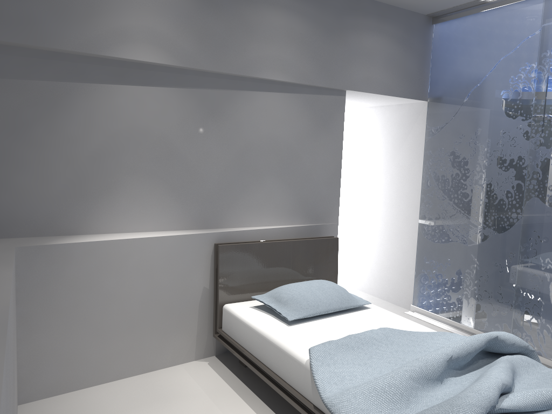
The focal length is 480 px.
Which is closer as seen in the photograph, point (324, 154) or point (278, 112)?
point (278, 112)

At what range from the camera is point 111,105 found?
118 inches

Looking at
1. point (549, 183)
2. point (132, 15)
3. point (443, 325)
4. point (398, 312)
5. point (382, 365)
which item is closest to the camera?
point (382, 365)

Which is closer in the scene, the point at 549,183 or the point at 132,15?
the point at 132,15

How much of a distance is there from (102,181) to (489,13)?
10.6ft

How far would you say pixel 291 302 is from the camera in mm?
3037

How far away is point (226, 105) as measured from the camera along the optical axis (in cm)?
340

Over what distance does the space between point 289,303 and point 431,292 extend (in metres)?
1.92

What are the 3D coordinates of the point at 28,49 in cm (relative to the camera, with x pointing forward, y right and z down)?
(274, -142, -90)

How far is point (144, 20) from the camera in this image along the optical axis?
9.73 feet

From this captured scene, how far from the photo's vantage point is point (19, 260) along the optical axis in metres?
2.59

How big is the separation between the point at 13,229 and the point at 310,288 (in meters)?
1.86

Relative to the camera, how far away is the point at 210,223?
11.3 ft

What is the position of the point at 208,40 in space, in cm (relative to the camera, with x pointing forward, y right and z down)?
(320, -45, -112)

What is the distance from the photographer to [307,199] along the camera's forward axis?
3.85 m

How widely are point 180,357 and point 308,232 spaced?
1.36 m

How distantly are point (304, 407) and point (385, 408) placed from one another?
646 mm

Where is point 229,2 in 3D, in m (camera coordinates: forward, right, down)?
(3.26, -0.31, -1.39)

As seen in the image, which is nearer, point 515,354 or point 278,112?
point 515,354

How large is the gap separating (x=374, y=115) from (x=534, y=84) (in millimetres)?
1733

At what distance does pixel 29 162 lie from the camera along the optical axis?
281cm

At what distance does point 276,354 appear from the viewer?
2648 millimetres

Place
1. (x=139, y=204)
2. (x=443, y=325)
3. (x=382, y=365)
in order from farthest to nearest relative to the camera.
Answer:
(x=443, y=325) > (x=139, y=204) > (x=382, y=365)
